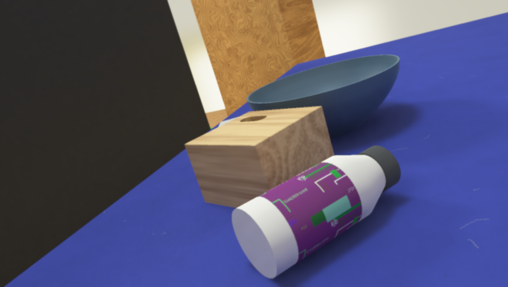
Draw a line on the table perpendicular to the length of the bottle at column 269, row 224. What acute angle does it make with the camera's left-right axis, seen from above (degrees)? 63 degrees
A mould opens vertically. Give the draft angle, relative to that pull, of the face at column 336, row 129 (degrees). 51 degrees
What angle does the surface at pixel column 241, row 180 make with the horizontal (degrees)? 90 degrees
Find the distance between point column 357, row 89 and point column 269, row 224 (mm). 200 mm
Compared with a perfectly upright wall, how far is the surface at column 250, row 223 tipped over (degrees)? 0 degrees
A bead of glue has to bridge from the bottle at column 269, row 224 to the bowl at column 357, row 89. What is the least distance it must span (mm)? 96 mm
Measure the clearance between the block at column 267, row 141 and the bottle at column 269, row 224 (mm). 32 mm
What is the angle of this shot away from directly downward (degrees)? 74 degrees
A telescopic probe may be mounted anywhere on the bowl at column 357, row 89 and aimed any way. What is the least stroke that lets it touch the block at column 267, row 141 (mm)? 10 mm
